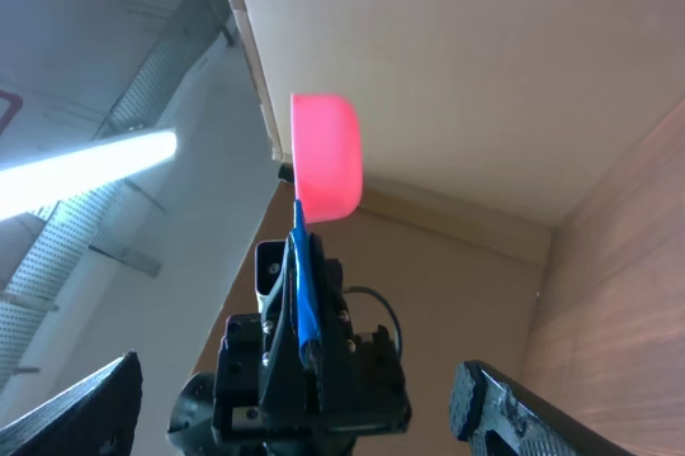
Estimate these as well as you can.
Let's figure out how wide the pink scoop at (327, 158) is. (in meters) I'd estimate 0.035 meters.
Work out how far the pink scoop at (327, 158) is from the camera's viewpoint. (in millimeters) The pink scoop at (327, 158) sits about 204 millimeters away.
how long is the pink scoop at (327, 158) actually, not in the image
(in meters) That's around 0.066 meters.
